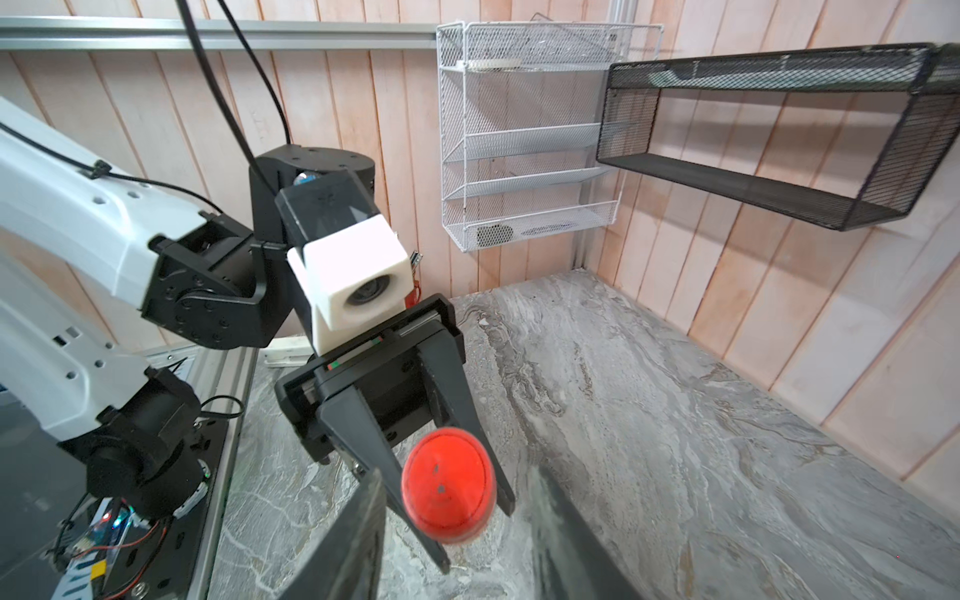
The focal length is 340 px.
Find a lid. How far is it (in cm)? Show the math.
Pixel: (449, 483)
Edges: (401, 486), (496, 486)
Size in pixels = 496 - 401 = 95 px
True size: about 3.3 cm
Distance from the camera = focal length * true size / size in pixels = 340 * 3.3 / 95 = 11.8 cm
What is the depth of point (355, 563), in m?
0.068
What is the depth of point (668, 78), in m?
0.450
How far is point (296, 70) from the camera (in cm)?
51.5
